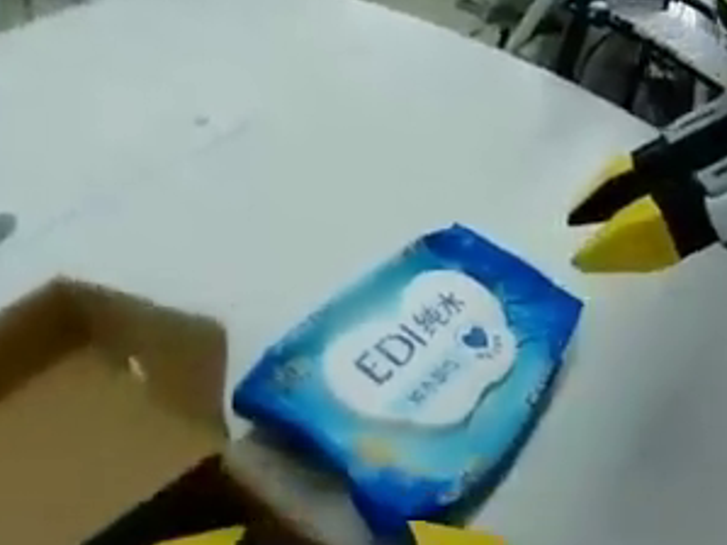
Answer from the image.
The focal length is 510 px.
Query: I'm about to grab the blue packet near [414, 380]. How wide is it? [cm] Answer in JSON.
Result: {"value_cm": 11.7}
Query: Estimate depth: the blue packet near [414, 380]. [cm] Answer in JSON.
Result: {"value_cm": 23.3}
